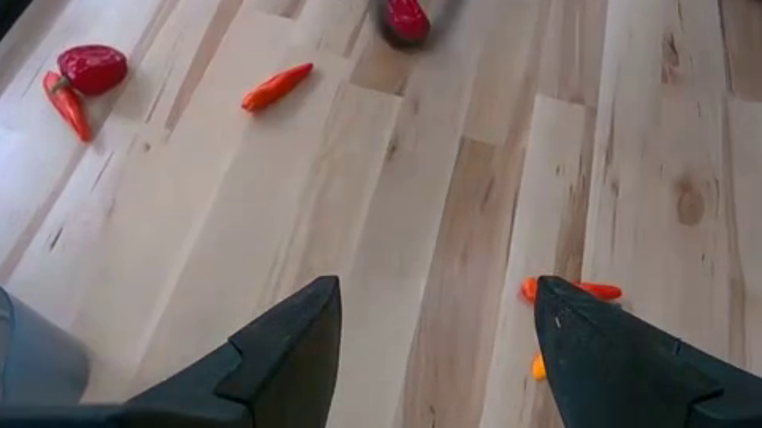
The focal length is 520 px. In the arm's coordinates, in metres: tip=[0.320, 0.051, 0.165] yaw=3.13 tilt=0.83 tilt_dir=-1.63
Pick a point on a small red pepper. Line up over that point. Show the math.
Small red pepper: at (94, 64)
Spot straight below the gripper: (404, 406)
Gap right in the image ≈ -0.194 m
Gap up in the image ≈ 0.197 m
Image right, in the arm's axes = (cos(yaw), sin(yaw)) = (cos(3.13), sin(3.13)) = (-1.000, 0.012)
Image up, in the arm's axes = (-sin(yaw), cos(yaw)) = (-0.012, -1.000)
Move = gap right · image right + gap up · image up = -0.194 · (-1.000, 0.012) + 0.197 · (-0.012, -1.000) = (0.192, -0.199) m
Target = tip + move = (0.320, 0.051) + (0.192, -0.199) = (0.512, -0.148) m
Distance to move = √(0.192² + (-0.199)²) = 0.277 m
Lined up already (within 0.02 m)? 0.277 ≥ 0.02, so no
